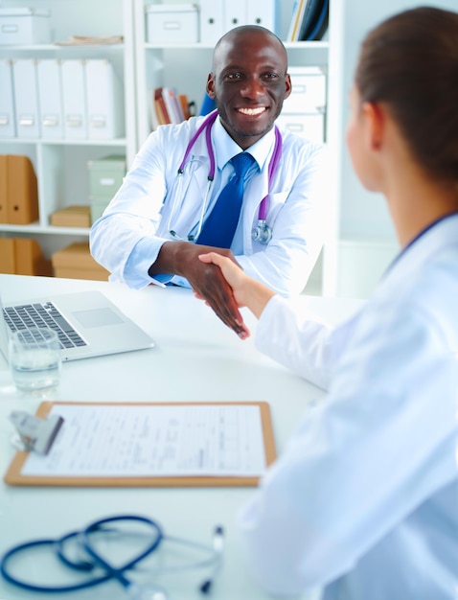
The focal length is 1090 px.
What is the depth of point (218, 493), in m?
1.279
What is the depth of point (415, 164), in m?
1.177
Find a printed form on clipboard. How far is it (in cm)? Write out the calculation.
Pixel: (151, 446)
Edges: (15, 455), (272, 438)
Size in the image = √((272 − 15)² + (455 − 438)²) = 258 px
Real size ≈ 31.9 cm
Depth = focal length × real size ÷ size in the image = 1090 × 31.9 ÷ 258 = 134.8 cm
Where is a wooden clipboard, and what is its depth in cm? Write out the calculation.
Pixel: (144, 480)
Edges: (6, 473), (274, 450)
Size in the image = √((274 − 6)² + (473 − 450)²) = 269 px
Real size ≈ 31.9 cm
Depth = focal length × real size ÷ size in the image = 1090 × 31.9 ÷ 269 = 129.3 cm
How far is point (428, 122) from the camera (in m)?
1.150
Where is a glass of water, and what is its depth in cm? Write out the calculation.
Pixel: (35, 360)
Edges: (33, 328), (39, 395)
Size in the image = √((39 − 33)² + (395 − 328)²) = 67 px
Real size ≈ 9.2 cm
Depth = focal length × real size ÷ size in the image = 1090 × 9.2 ÷ 67 = 149.7 cm
